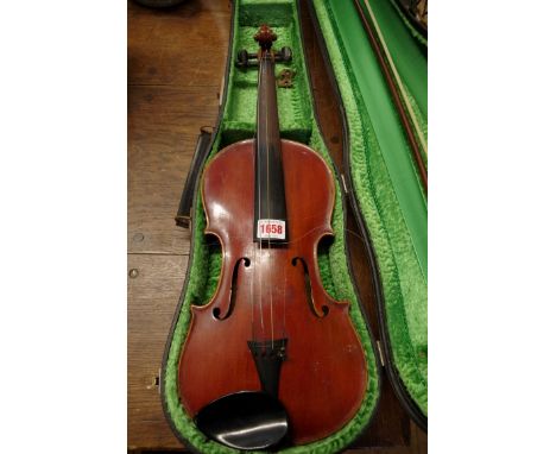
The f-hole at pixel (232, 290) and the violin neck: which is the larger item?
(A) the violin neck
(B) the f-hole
A

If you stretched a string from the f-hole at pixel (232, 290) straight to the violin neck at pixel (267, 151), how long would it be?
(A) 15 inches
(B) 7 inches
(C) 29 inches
B

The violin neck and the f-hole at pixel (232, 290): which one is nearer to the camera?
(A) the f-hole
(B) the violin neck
A

